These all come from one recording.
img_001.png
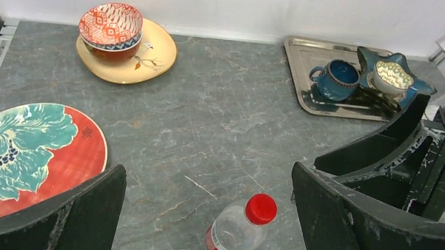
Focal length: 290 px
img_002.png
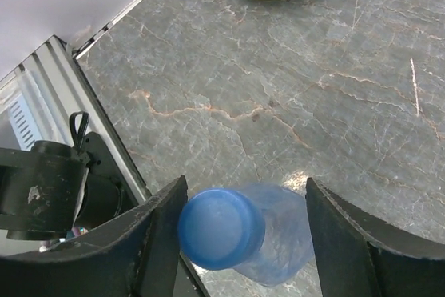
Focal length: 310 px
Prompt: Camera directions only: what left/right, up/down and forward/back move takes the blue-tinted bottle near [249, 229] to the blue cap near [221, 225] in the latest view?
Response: left: 1.1 centimetres; up: 0.1 centimetres; forward: 0.2 centimetres

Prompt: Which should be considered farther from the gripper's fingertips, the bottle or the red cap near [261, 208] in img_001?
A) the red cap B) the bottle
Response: B

